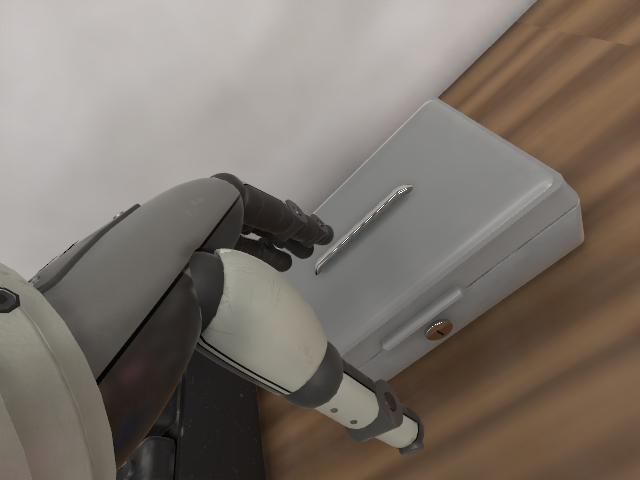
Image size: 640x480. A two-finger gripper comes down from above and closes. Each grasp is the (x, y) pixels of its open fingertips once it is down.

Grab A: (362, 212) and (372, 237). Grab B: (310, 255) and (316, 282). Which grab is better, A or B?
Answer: A

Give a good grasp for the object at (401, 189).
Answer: [[354, 221], [366, 242]]

